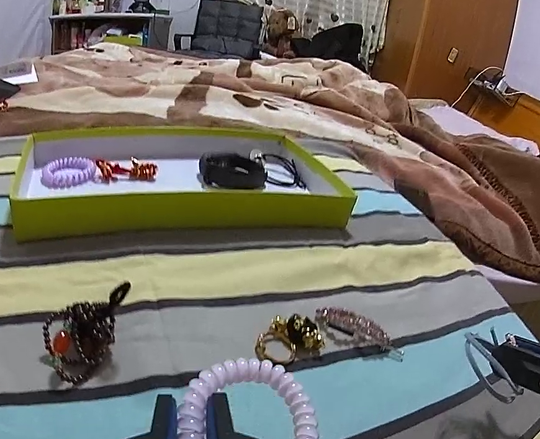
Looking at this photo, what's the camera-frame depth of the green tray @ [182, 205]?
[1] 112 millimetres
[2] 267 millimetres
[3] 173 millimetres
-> 2
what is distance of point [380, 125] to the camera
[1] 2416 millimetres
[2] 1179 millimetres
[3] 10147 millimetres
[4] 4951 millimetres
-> 2
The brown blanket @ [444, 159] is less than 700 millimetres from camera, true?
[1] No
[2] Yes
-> 1
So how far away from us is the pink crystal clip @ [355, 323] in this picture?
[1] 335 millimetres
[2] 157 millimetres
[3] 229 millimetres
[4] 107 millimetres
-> 3
